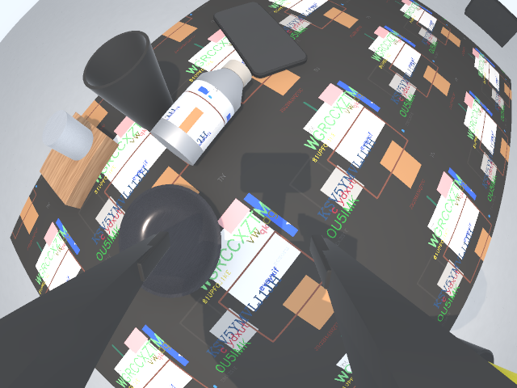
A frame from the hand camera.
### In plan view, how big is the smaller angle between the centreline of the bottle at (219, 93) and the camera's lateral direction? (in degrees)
approximately 55°

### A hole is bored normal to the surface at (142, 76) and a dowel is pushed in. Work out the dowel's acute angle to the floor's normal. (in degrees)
approximately 84°

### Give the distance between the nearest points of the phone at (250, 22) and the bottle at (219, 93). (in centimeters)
approximately 1.7 centimetres

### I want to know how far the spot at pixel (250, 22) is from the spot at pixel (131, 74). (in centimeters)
approximately 19.5 centimetres

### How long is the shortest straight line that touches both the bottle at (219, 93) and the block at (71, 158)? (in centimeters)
approximately 5.9 centimetres

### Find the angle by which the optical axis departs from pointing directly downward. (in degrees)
approximately 12°

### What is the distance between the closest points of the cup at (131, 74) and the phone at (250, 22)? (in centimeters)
approximately 9.1 centimetres

